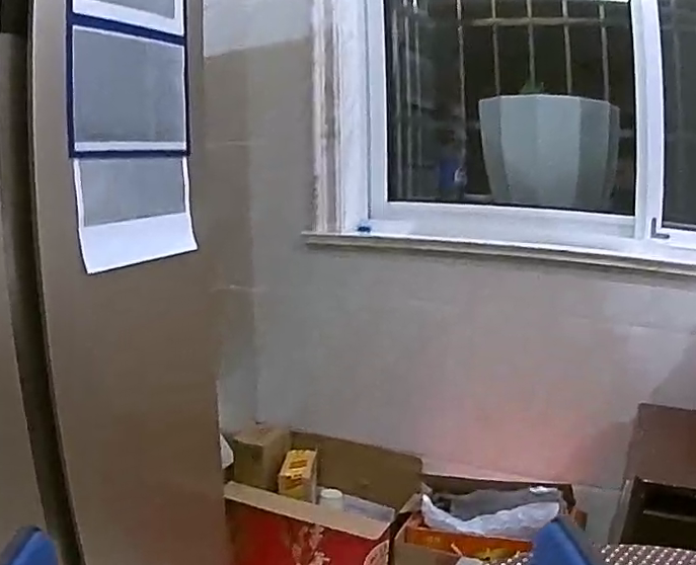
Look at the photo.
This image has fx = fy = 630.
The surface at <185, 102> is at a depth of 1.12 m.
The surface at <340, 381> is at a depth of 1.60 m.
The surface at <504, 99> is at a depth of 1.50 m.
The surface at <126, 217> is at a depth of 1.00 m.
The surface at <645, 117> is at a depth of 1.27 m.
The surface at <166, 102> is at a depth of 1.07 m.
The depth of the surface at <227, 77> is 1.62 m.
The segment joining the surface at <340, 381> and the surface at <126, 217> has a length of 0.79 m.
